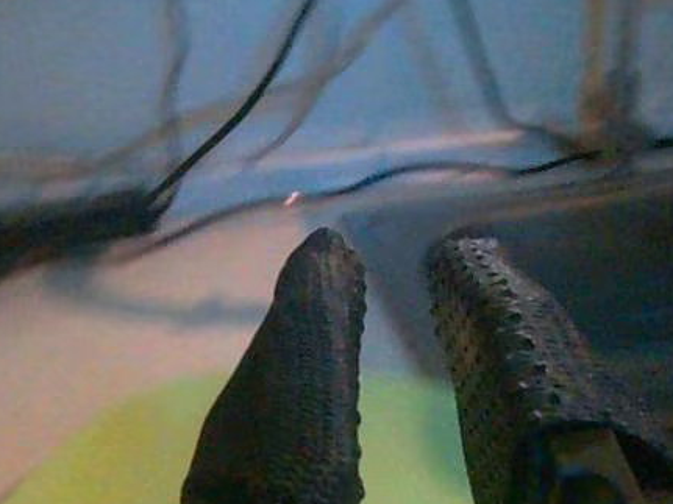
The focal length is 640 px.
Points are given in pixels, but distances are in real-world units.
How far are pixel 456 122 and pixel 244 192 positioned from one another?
0.203 metres

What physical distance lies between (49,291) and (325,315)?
39.0 cm

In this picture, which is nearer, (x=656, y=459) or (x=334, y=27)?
(x=656, y=459)

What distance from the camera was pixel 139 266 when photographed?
445 millimetres

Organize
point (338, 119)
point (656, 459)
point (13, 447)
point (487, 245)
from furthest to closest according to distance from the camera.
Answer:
point (338, 119) → point (13, 447) → point (487, 245) → point (656, 459)

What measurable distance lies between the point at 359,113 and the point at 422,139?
64 millimetres

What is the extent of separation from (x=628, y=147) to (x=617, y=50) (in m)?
0.083

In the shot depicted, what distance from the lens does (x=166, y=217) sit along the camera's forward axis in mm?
523

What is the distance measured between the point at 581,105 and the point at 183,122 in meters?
0.363

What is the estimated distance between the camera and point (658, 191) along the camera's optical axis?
0.529 m

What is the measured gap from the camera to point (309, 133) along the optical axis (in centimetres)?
55.3

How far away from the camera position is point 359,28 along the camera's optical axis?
522 millimetres

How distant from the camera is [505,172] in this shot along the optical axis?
573 millimetres

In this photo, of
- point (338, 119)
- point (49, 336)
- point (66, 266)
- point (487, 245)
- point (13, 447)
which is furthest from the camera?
point (338, 119)

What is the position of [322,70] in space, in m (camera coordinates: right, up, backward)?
(-0.011, 0.153, -0.530)

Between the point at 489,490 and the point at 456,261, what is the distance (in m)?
0.033

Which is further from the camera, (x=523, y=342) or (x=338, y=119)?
(x=338, y=119)

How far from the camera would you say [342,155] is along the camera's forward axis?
0.562 metres

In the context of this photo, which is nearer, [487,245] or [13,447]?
[487,245]

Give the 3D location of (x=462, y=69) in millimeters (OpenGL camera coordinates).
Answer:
(113, 162, -556)

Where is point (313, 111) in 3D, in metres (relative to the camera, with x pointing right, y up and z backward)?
(-0.019, 0.121, -0.545)

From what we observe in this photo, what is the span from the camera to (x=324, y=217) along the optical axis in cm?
50.8

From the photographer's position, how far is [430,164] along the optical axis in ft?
1.872
